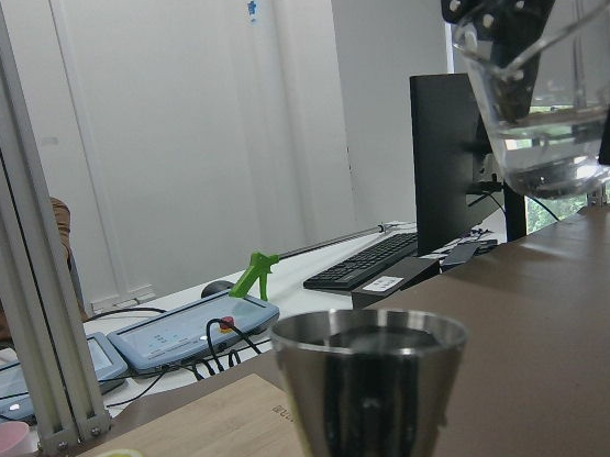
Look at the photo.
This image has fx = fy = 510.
| camera-to-spot at pixel (203, 116) distance | 2.70 m |
| lens-to-spot at pixel (18, 312) distance | 0.50 m |
| the spot at pixel (297, 81) z-depth | 2.52 m |
| the spot at pixel (541, 403) camera distance | 0.50 m |
| the spot at pixel (270, 415) camera range | 0.52 m |
